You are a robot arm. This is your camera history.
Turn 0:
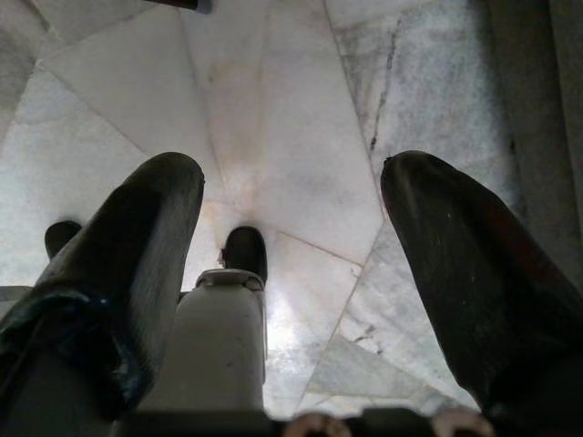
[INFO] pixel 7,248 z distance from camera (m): 0.616
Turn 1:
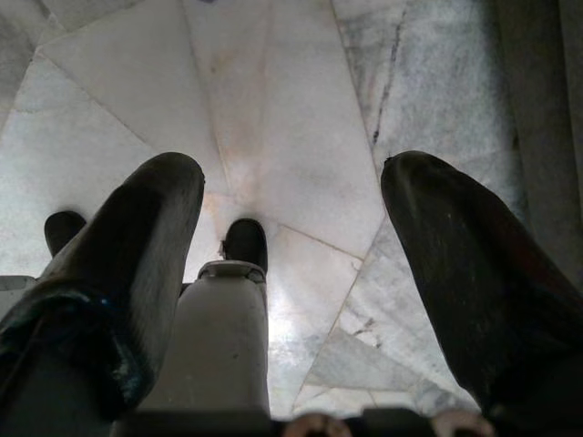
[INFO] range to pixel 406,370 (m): 0.697
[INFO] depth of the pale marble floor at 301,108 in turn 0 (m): 0.622
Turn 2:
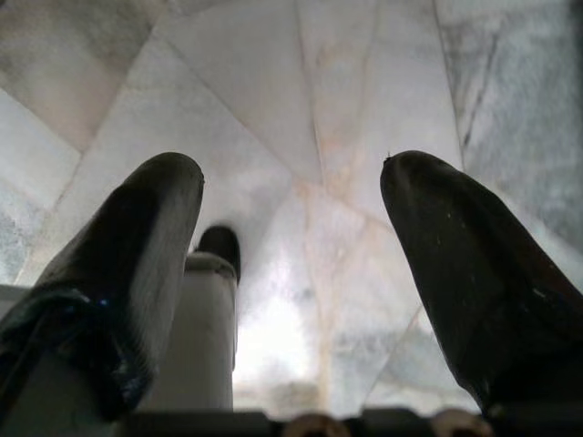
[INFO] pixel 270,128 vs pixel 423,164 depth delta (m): 0.540
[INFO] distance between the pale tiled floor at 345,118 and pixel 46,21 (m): 0.510
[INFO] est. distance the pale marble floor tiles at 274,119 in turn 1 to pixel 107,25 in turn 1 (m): 0.303
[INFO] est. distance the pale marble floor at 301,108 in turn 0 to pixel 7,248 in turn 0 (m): 0.549
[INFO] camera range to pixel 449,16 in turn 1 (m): 0.618
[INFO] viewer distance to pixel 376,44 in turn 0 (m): 0.619
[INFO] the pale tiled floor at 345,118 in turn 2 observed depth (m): 0.636
